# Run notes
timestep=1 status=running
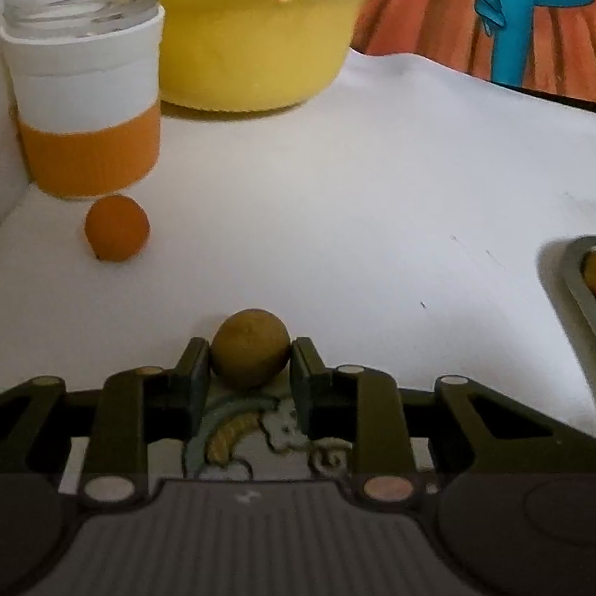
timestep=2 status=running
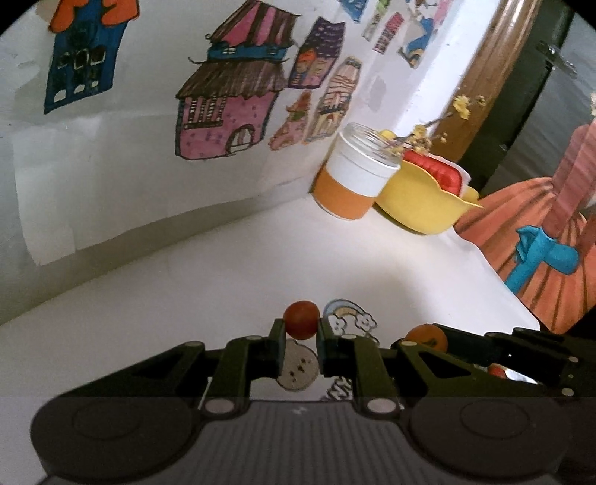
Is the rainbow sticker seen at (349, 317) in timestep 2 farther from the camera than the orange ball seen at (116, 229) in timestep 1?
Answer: Yep
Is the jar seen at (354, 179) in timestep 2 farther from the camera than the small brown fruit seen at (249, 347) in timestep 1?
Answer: Yep
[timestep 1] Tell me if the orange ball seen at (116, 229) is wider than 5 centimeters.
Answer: Nope
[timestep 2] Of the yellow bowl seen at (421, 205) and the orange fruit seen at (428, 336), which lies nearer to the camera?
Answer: orange fruit
